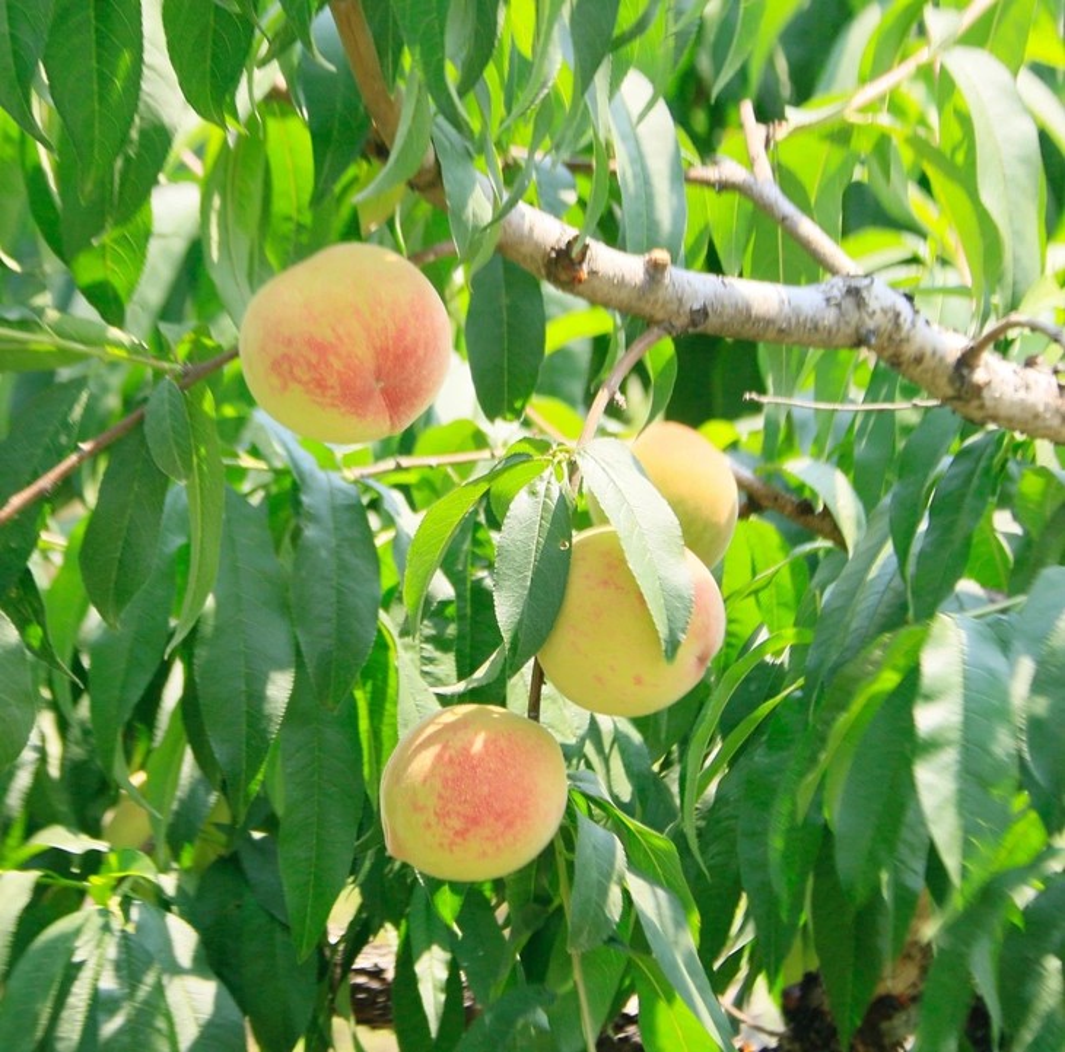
(1) How far does the camera sit from the point at (333, 578)?
Solution: 826 mm
(2) If I'm looking through this camera, how far away is the point at (727, 302)?
Solution: 812 mm
(3) The green leaf at (244, 651) to the peach at (346, 345), how far?
Solution: 151 mm
(4) Report the point-to-point distance between the point at (333, 578) and the shaded leaf at (505, 336).
Solution: 127 mm
(5) does the camera sit more than 2000 mm from the green leaf at (244, 651)
Answer yes or no.
Solution: no
(6) Along the optical axis, what's the offset from the point at (521, 722) to the shaded leaf at (505, 336)?
Solution: 125 mm
(7) Looking at this photo, what's the depth of the peach at (346, 345)?
Solution: 742 mm
(8) Depth estimate for the point at (625, 276), please.
Solution: 788 mm
